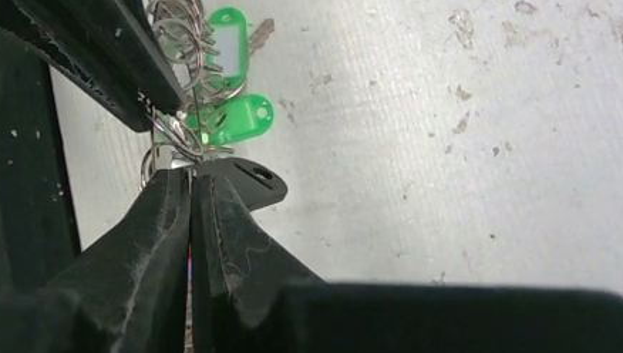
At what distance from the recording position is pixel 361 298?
0.036m

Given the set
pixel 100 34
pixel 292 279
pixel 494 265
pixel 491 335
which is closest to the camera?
pixel 491 335

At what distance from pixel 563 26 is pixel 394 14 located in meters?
0.083

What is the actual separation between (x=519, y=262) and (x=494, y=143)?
2.32 inches

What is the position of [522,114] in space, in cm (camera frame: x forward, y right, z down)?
(33.0, 10.4, -3.2)

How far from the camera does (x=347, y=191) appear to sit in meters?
0.329

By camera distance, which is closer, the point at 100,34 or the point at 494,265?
the point at 100,34

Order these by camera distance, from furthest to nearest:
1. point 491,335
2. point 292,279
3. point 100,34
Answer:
point 100,34, point 292,279, point 491,335

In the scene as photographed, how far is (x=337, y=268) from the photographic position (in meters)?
0.327

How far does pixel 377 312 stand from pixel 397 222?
295 millimetres

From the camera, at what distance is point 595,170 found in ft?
1.078

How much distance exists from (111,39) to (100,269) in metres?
0.072

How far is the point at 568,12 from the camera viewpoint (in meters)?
0.333

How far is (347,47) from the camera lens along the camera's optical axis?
333 mm

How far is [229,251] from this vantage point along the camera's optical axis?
0.094m

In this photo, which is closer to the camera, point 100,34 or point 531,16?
point 100,34

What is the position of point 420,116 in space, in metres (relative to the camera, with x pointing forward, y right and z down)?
(0.331, 0.054, -0.032)

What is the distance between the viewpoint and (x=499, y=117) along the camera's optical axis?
1.083 feet

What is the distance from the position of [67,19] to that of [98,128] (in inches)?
8.24

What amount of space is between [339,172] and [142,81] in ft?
0.621

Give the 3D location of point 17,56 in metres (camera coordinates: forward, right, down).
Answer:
(0.334, -0.171, -0.069)

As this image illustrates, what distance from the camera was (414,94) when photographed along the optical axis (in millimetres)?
331
